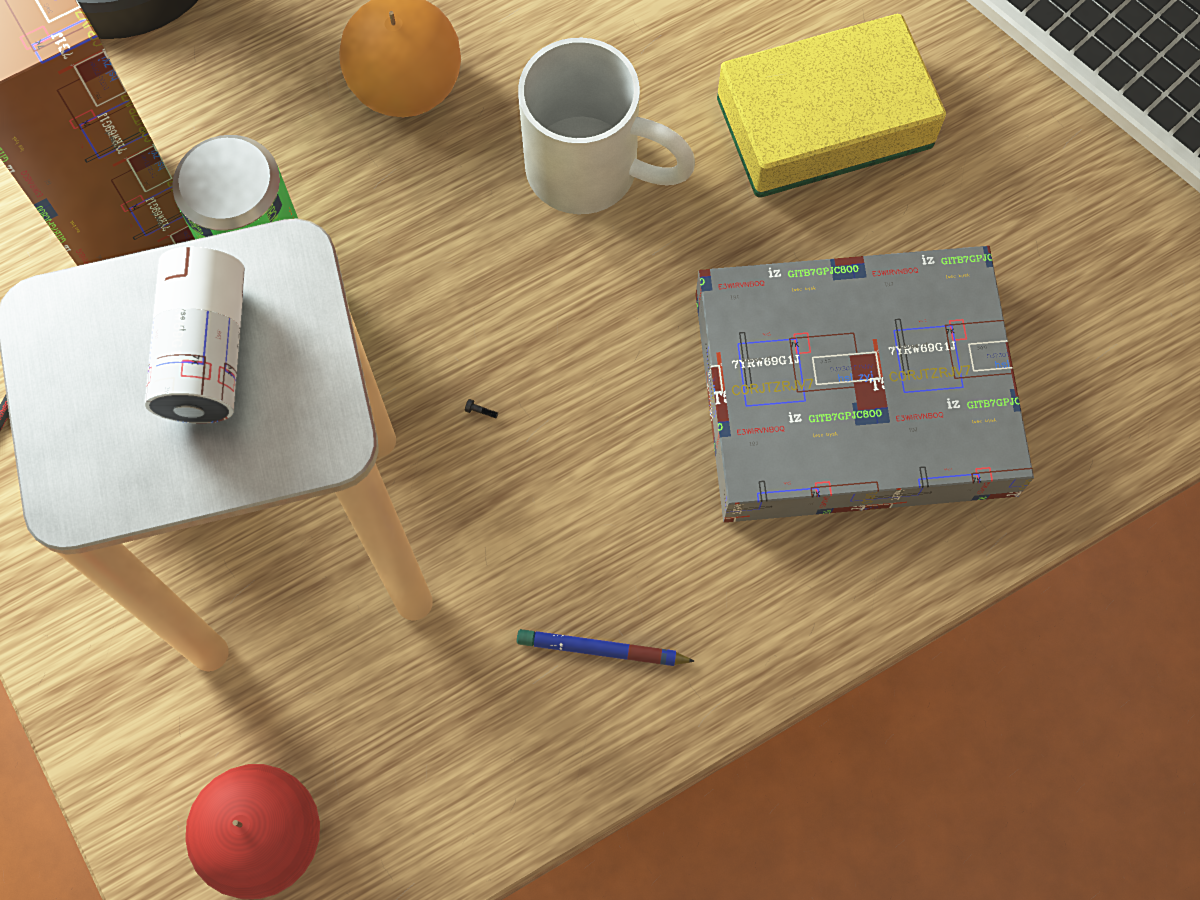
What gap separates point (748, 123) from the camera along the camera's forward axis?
898mm

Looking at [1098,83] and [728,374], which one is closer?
[728,374]

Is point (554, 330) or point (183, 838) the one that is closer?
point (183, 838)

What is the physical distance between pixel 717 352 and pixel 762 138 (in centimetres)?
13.3

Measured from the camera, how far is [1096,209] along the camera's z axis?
92.2 centimetres

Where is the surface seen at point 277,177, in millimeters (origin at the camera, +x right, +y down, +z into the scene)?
(-160, -135, 782)

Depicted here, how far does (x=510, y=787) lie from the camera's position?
2.668 feet

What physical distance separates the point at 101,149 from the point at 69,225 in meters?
0.059

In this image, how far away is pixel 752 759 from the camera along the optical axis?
5.735ft

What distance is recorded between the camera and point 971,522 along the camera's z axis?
0.859m

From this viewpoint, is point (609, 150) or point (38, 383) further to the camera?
point (609, 150)

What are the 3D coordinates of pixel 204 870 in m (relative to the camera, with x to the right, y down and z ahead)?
(-0.189, 0.201, 0.754)

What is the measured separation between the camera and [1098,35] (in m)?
0.941

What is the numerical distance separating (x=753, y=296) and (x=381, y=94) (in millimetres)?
242

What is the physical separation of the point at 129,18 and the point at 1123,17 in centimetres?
59.4

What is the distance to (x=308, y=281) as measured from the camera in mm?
639

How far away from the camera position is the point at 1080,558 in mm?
1823

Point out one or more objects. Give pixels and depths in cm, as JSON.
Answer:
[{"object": "mug", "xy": [586, 107], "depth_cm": 92.8}, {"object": "battery", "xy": [195, 335], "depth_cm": 59.6}]
